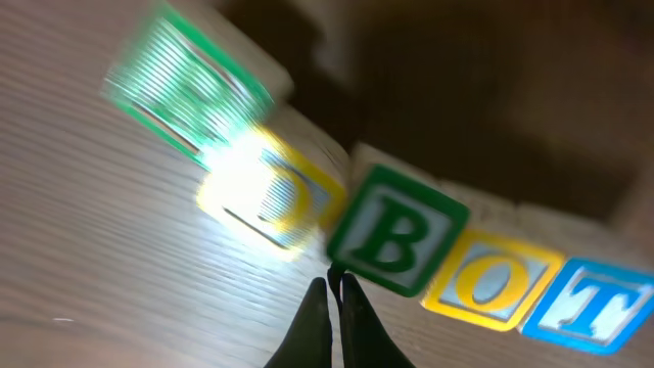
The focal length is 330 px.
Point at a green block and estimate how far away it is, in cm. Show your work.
Location: (403, 221)
Endpoints: (371, 281), (423, 184)
Span in pixels = sqrt((423 - 371)**2 + (281 - 184)**2) = 110 px
Physical span ~ 3.0 cm
Depth = focal length * physical span / span in pixels = 330 * 3.0 / 110 = 9.0 cm
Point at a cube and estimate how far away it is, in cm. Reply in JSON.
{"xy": [498, 270], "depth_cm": 9.3}
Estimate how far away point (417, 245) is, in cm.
8.9
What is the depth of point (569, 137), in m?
0.104
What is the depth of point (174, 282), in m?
0.139
